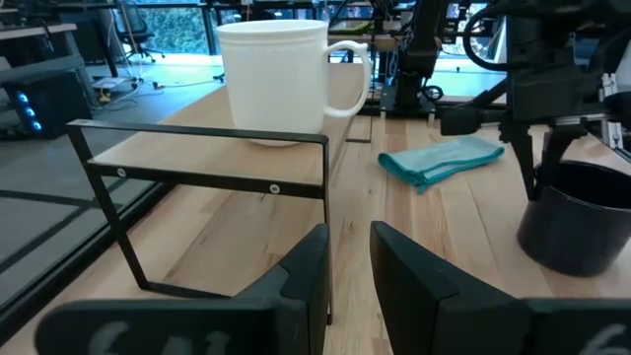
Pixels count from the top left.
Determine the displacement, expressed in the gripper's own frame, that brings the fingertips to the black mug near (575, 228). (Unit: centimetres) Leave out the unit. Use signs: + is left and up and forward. -23.4, -9.0, 17.2
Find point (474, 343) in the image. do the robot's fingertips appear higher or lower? higher
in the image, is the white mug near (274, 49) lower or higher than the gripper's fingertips higher
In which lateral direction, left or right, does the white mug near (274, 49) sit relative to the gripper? left
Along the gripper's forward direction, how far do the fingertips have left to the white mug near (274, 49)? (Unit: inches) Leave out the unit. 5.7
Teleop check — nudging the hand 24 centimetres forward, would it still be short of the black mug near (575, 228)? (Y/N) N
